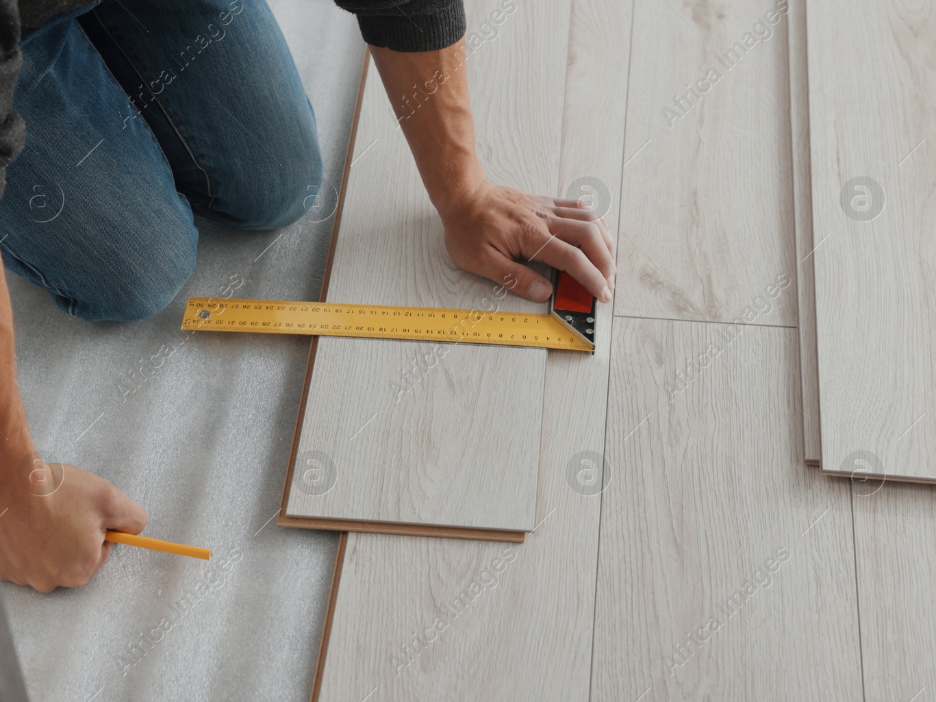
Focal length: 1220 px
Operator: I'm about to grab the yellow pencil. How wide is it, in cm?
Robot: 0.7 cm.
Operator: Whats the length of the yellow measuring ruler
Answer in cm.
Robot: 31.5 cm.
Operator: Could you tell me how far apart the yellow measuring ruler at 391,321 and the yellow pencil at 159,544 really are, in cm?
Robot: 24.1 cm.
